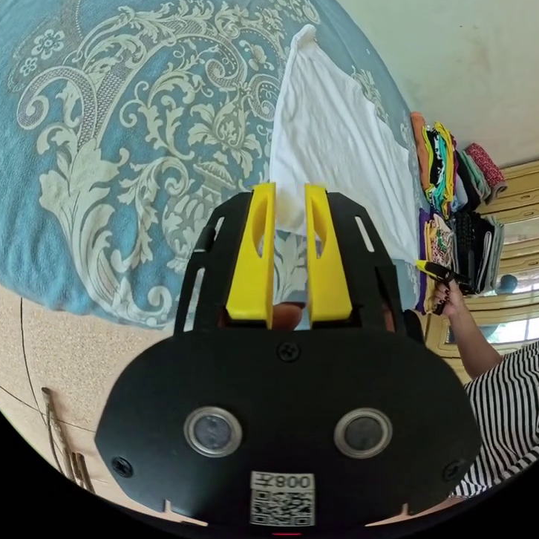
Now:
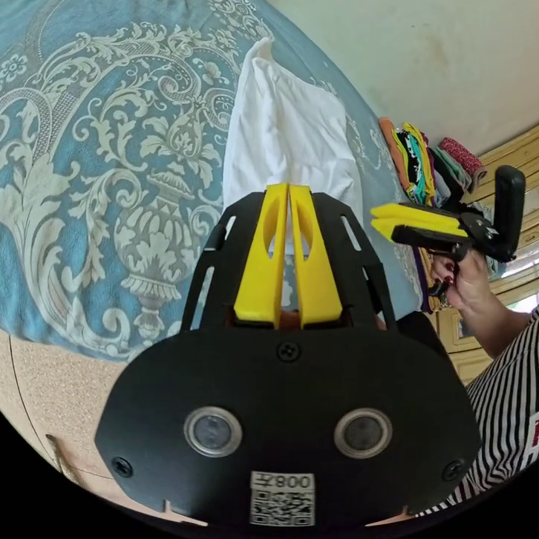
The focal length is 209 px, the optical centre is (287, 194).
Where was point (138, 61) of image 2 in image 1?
[185, 41]
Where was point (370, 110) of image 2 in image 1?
[404, 104]
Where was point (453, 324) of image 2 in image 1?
[443, 329]
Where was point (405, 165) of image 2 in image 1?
[429, 165]
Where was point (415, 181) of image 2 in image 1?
[435, 183]
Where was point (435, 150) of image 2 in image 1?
[461, 154]
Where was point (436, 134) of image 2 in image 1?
[466, 137]
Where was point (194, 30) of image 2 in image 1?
[241, 8]
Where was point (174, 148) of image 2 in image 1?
[220, 137]
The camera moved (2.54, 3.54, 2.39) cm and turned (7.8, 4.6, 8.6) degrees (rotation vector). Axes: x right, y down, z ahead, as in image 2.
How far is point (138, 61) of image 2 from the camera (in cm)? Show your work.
In image 1: (185, 41)
Lens distortion: too large to triangulate
Depth by eye ≈ 23.5 cm
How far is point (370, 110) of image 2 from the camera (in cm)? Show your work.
In image 1: (404, 104)
Lens distortion: too large to triangulate
Depth by eye ≈ 131.9 cm
